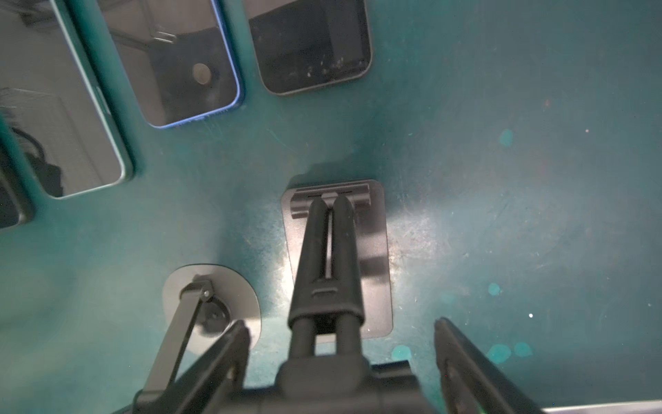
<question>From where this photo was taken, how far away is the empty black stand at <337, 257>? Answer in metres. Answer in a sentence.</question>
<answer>In this image, the depth of the empty black stand at <337, 257> is roughly 0.094 m.</answer>
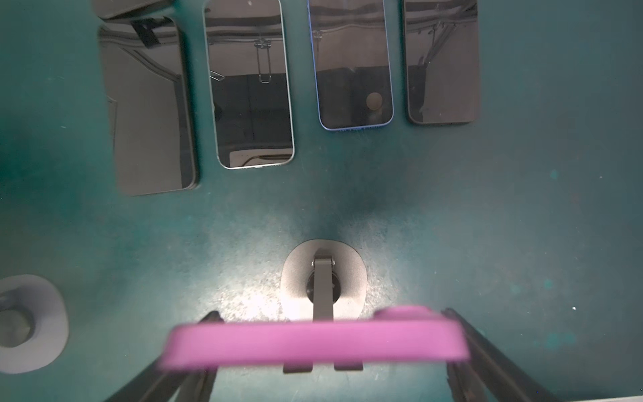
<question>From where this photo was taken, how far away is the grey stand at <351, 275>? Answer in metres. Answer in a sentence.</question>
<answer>In this image, the depth of the grey stand at <351, 275> is roughly 0.220 m.</answer>
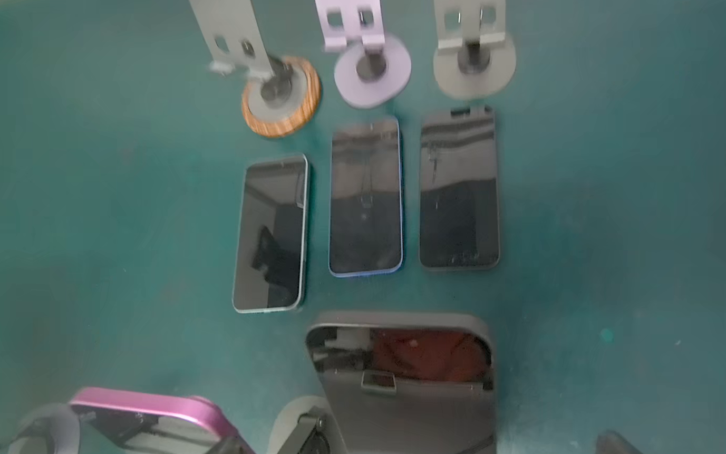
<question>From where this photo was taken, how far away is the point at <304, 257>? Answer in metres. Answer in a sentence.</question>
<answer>In this image, the depth of the point at <304, 257> is roughly 0.349 m.</answer>
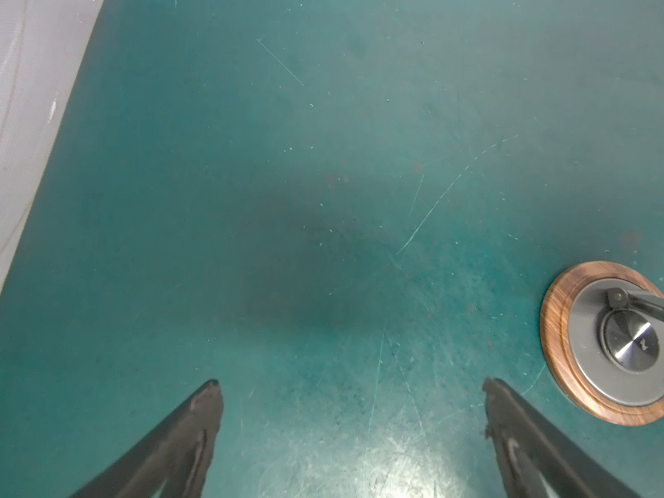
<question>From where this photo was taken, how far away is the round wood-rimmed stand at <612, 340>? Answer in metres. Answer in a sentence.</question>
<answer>In this image, the depth of the round wood-rimmed stand at <612, 340> is roughly 0.157 m.</answer>
